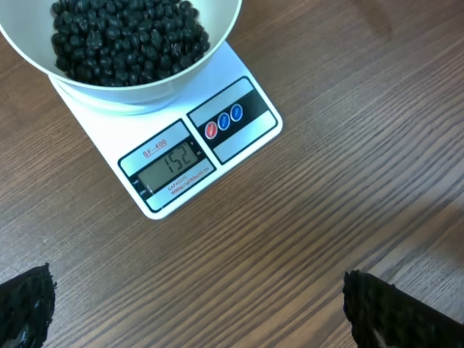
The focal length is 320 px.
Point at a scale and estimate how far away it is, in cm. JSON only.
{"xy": [172, 141], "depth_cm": 27.3}
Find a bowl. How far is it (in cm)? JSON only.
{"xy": [22, 15], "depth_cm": 21.8}
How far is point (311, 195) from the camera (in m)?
0.30
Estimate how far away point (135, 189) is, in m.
0.27
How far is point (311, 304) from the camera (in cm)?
28.3
